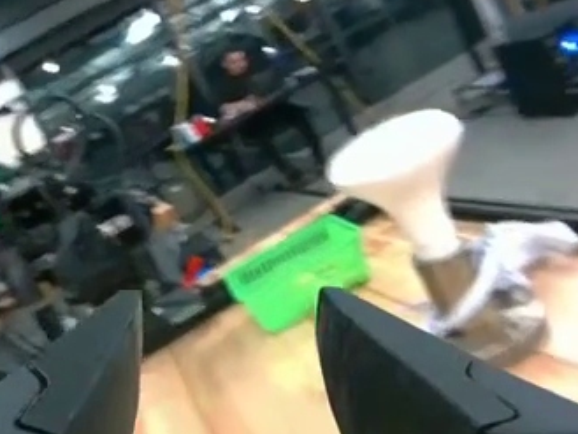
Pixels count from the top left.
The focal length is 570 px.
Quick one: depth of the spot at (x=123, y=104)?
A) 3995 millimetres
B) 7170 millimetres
A) 3995 millimetres
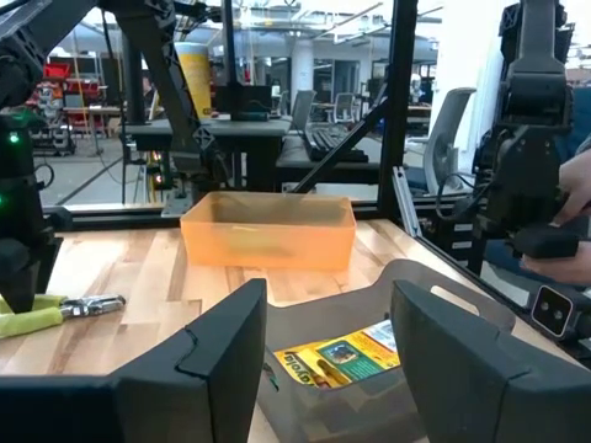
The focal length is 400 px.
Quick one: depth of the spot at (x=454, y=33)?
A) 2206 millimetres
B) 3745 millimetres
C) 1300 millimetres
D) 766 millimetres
B) 3745 millimetres
